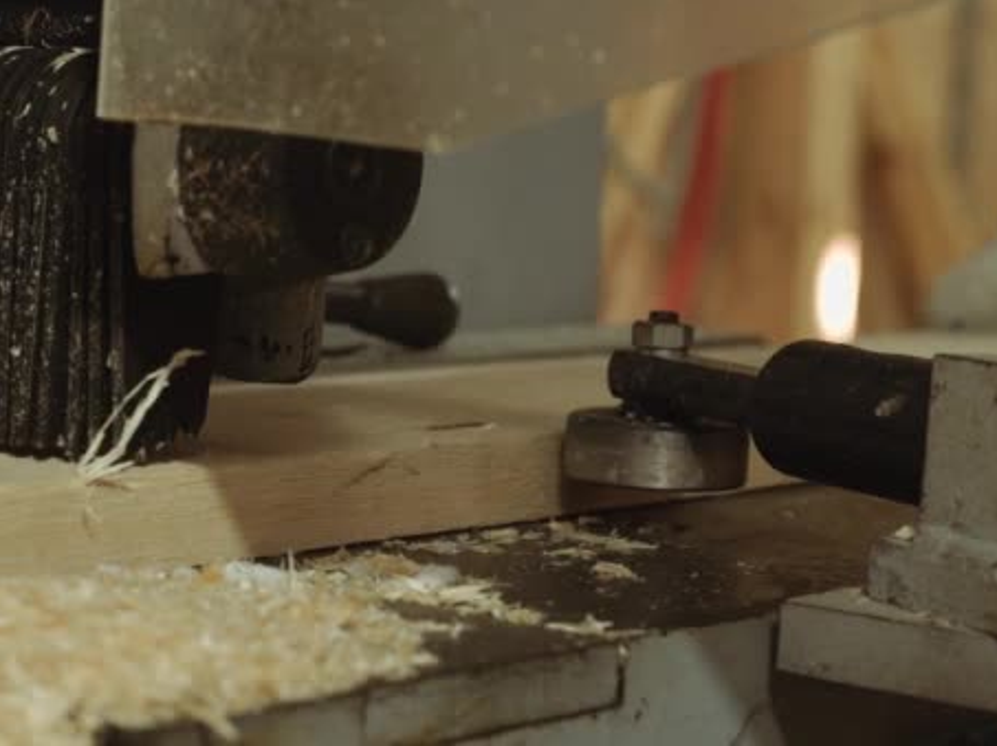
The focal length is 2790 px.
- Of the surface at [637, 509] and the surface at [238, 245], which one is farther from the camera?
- The surface at [637, 509] is further.
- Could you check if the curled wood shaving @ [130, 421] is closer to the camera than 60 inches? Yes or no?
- Yes.
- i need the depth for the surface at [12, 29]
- It's roughly 30.2 inches from the lens.
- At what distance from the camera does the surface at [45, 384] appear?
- Depth: 29.0 inches.
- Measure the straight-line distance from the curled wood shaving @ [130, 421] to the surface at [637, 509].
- approx 6.9 inches
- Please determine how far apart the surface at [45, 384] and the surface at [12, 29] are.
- Best guess: 4.1 inches.
